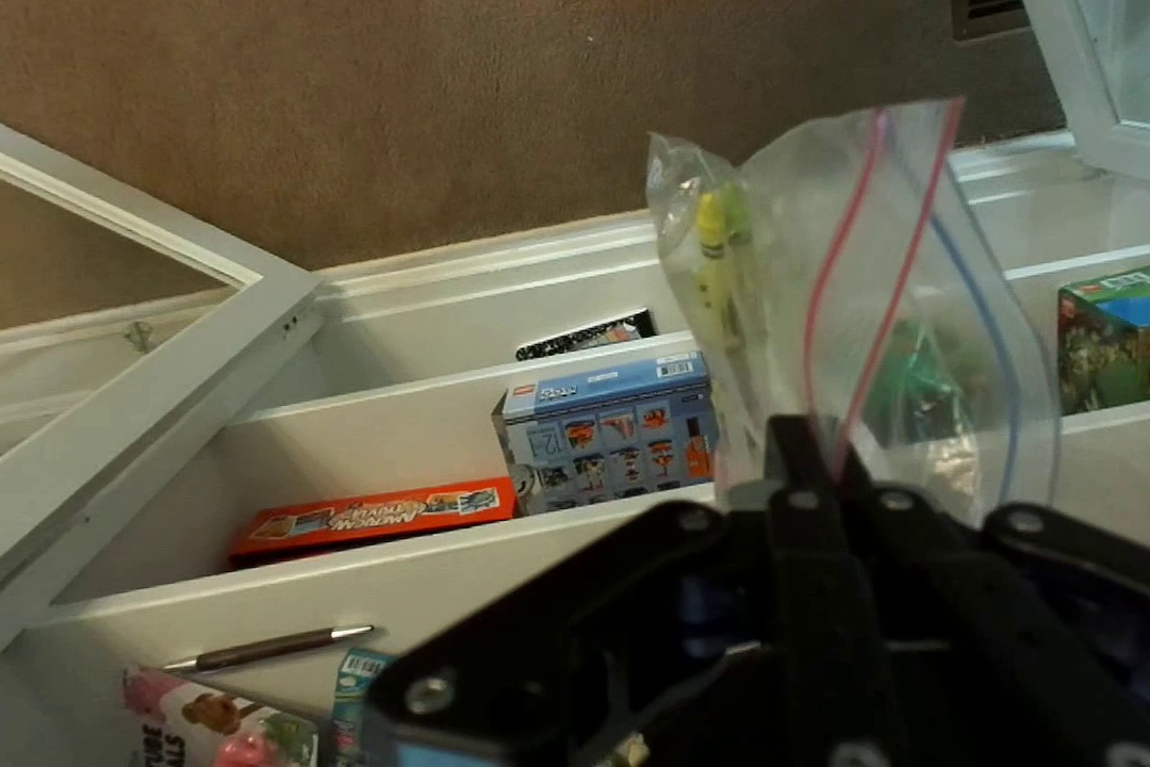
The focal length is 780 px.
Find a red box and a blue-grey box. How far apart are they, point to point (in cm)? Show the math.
Red box: pixel (382, 520), depth ≈ 76.2 cm
Blue-grey box: pixel (610, 438), depth ≈ 72.6 cm
Gap in the image plane ≈ 23.9 cm
Depth gap = 76.2 − 72.6 = 3.6 cm
Distance = √(gap in the image plane² + depth gap²) = √(23.9² + 3.6²) = 24.2 cm
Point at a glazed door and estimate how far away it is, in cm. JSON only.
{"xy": [147, 415], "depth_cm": 64.3}
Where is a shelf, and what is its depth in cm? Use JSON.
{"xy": [343, 452], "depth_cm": 78.7}
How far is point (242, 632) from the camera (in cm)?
50.9
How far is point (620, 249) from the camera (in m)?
1.05
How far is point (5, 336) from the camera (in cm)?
108.5
